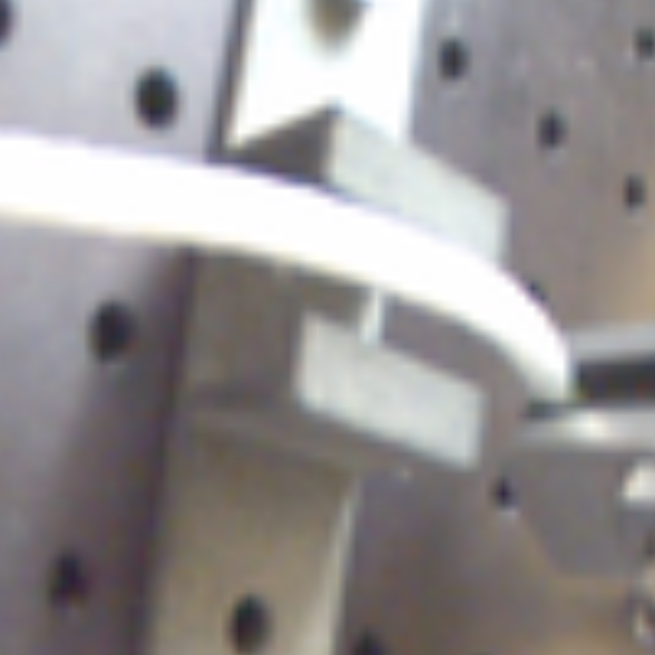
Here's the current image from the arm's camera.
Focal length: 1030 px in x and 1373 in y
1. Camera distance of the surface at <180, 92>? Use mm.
Around 137 millimeters.
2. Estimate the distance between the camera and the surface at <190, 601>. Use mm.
Around 130 millimeters.
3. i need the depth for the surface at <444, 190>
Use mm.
Around 126 millimeters.
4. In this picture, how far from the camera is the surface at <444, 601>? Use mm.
Around 162 millimeters.
